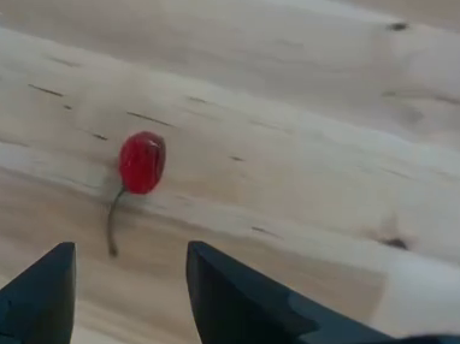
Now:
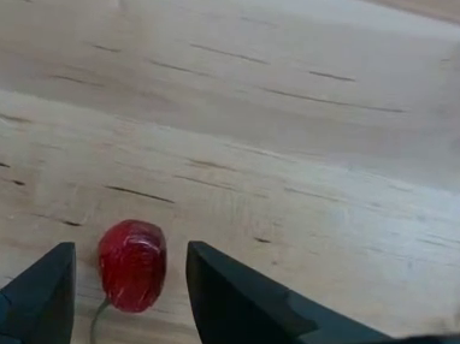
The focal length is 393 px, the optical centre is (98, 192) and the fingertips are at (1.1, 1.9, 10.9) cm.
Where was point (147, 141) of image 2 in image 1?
[158, 83]
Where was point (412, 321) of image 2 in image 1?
[348, 229]
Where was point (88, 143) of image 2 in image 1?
[117, 82]
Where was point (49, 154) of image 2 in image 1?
[90, 89]
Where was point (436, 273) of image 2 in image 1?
[366, 192]
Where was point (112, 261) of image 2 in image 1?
[129, 159]
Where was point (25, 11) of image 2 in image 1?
out of view
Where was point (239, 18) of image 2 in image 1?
[222, 2]
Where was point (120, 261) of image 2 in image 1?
[135, 158]
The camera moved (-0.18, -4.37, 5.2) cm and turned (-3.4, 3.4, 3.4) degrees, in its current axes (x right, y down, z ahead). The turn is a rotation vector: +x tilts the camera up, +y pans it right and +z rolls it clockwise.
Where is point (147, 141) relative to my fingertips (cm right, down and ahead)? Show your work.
Same point in image 1: (158, 83)
Lens distortion: small
Without the rotation = (158, 83) rotated by (3.4, -3.4, -3.4) degrees = (128, 56)
Disparity in y = 56 − 141 = -85 px
Pixels from centre = 56 − 192 = -136 px
Depth = (focal length × move down − pixels from centre × move ahead) ÷ disparity = (393 × (-4.37) − (-136) × 5.2) ÷ (-85) = (-1717.41 − (-707.2)) ÷ (-85) = -1010.21 ÷ (-85) = 11.9 cm
Right of the camera = (x − centre x) × depth ÷ focal length = (147 − 98) × 11.9 ÷ 393 = 1.5 cm
Down from the camera = (y − centre y) × depth ÷ focal length = (141 − 192) × 11.9 ÷ 393 = -1.5 cm
From the fingertips = (right, down, depth) − fingertips = (1.5, -1.5, 11.9) − (1.1, 1.9, 10.9) = (0.4, -3.4, 1.0) cm
Would the fingertips close on that exact spot? no
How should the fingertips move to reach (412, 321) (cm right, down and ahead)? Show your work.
Same point in image 1: (348, 229)
Lens distortion: small
Without the rotation = (348, 229) rotated by (3.4, -3.4, -3.4) degrees = (317, 191)
Disparity in y = 191 − 321 = -130 px
Pixels from centre = 191 − 192 = -1 px
Depth = (focal length × move down − pixels from centre × move ahead) ÷ disparity = (393 × (-4.37) − (-1) × 5.2) ÷ (-130) = (-1717.41 − (-5.2)) ÷ (-130) = -1712.21 ÷ (-130) = 13.2 cm
Right of the camera ≈ 10.7 cm
Down from the camera ≈ 4.4 cm
From the fingertips = (right, down, depth) − fingertips = (10.7, 4.4, 13.2) − (1.1, 1.9, 10.9) = (9.6, 2.5, 2.3) cm
Would the fingertips close on that exact spot? no
